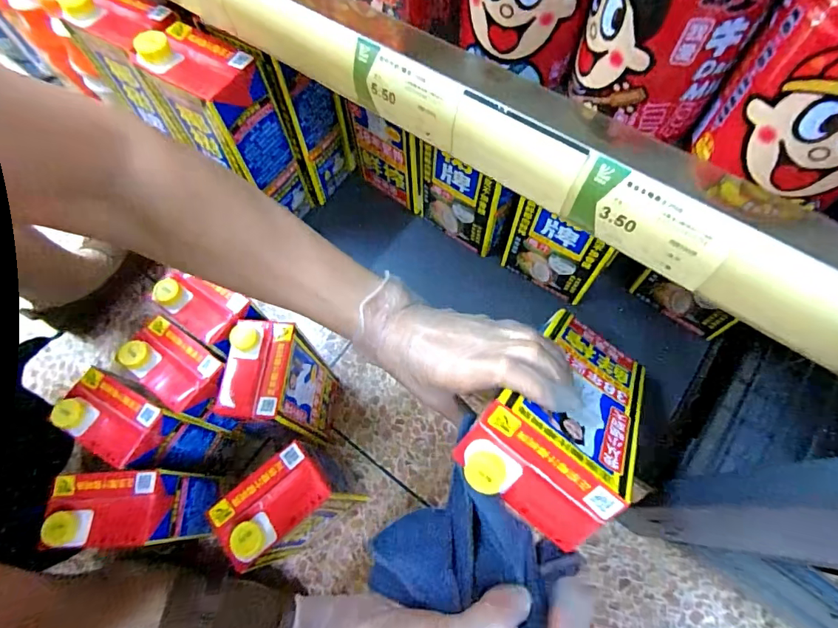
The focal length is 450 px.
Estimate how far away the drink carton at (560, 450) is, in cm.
33.5
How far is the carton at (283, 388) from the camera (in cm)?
50.5
